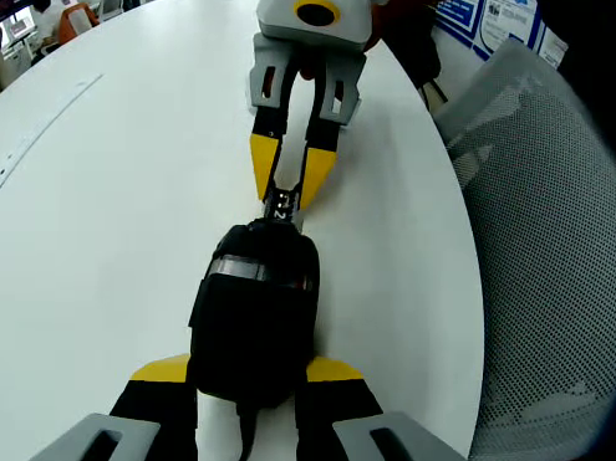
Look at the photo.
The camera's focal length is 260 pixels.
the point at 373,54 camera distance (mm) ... 435
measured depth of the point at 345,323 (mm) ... 172
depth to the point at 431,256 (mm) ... 207
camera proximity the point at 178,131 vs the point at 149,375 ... point at 149,375
